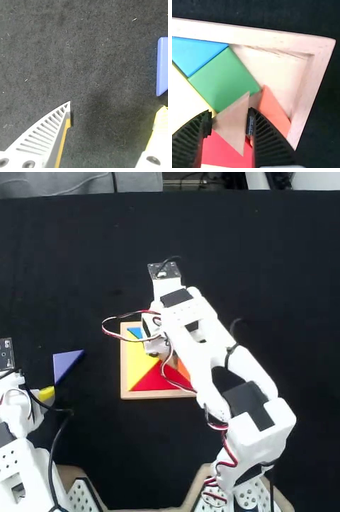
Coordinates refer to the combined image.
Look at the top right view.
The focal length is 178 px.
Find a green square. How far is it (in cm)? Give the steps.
Location: (224, 80)
Endpoints: (204, 99), (245, 67)
Size in pixels = sqrt((245 - 204)**2 + (99 - 67)**2) = 52 px
Physical size ~ 3.6 cm
Depth = focal length * physical size / size in pixels = 178 * 3.6 / 52 = 12.3 cm
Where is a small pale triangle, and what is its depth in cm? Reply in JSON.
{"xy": [233, 127], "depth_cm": 11.8}
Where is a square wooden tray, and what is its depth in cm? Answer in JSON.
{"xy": [233, 33], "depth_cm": 11.0}
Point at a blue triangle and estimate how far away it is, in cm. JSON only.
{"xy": [188, 51], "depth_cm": 11.5}
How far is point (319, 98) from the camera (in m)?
0.132
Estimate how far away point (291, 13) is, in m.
0.110
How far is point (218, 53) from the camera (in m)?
0.115
